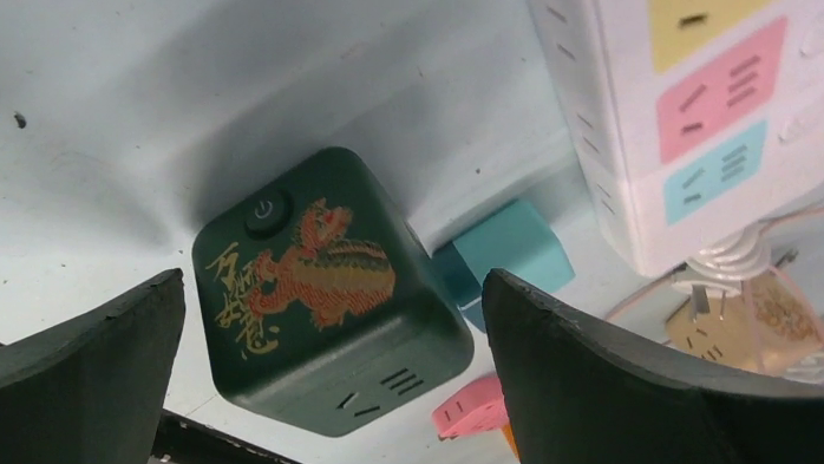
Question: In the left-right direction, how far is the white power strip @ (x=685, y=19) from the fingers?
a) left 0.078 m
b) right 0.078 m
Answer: b

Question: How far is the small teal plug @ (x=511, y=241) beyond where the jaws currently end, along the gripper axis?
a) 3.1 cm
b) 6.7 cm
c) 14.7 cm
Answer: a

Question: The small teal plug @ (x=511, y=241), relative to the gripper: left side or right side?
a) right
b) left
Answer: a

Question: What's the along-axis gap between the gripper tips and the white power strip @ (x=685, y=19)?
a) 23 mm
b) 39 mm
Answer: a

